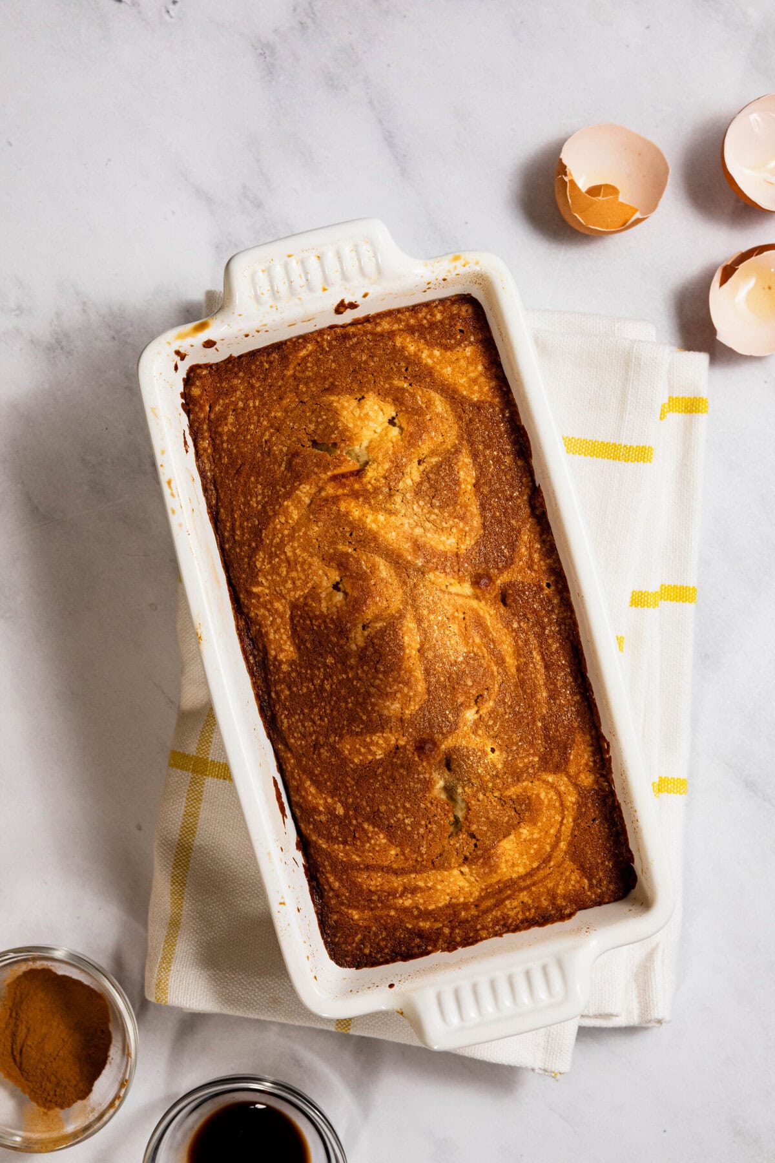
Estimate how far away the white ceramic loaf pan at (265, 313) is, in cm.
75.0
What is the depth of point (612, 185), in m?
0.831
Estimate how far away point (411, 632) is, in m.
0.761
